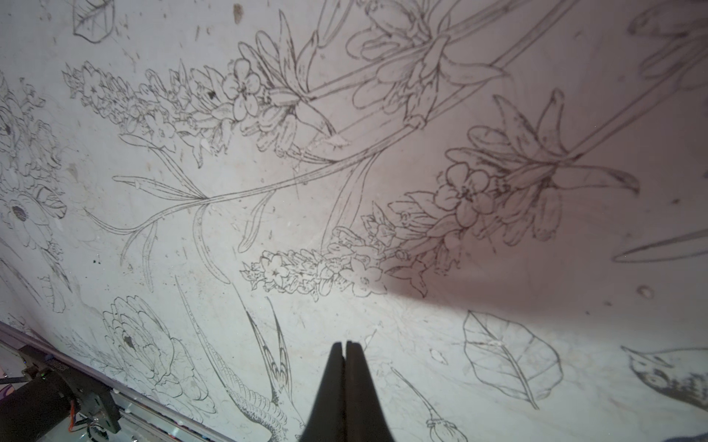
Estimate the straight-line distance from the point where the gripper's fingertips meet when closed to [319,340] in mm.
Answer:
52

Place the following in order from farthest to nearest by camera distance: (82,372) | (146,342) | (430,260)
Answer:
(82,372) > (146,342) > (430,260)

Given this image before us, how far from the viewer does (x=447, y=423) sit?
0.418 feet

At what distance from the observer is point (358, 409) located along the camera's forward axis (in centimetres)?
6.4

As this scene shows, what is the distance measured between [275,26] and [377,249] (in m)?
0.093

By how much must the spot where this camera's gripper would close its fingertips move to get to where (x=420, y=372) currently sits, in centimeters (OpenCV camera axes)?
(3.5, 2.1, 2.8)

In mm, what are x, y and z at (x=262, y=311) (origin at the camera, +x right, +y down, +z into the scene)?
(-52, 54, 152)

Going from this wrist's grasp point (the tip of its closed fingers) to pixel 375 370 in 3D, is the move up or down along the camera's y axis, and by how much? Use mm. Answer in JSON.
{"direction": "down", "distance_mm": 26}

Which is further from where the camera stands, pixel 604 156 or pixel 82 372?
pixel 82 372

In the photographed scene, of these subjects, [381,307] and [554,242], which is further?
[381,307]

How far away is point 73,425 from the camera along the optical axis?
32.1 centimetres

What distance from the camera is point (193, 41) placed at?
0.111m

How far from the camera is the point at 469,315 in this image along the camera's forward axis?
10.5 cm

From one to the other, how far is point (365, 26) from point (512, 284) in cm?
10.3

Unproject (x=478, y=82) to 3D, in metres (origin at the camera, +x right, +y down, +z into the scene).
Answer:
(0.041, -0.040, 0.079)

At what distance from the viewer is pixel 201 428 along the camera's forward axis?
0.237 meters

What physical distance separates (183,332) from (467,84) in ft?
0.783

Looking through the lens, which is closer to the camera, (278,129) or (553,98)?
(553,98)

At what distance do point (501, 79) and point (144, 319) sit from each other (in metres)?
0.285

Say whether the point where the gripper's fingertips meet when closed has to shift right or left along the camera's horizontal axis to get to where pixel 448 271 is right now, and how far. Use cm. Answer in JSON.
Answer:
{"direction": "right", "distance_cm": 4.1}

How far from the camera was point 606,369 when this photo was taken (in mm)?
92

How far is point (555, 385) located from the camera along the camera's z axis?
10.1 cm

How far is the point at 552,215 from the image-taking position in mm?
83

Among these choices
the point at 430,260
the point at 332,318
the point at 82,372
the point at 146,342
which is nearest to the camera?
the point at 430,260

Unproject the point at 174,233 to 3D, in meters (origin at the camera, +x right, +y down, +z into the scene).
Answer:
(-0.112, 0.010, 0.159)

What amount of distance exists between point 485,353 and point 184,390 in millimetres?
257

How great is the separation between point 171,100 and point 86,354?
343 mm
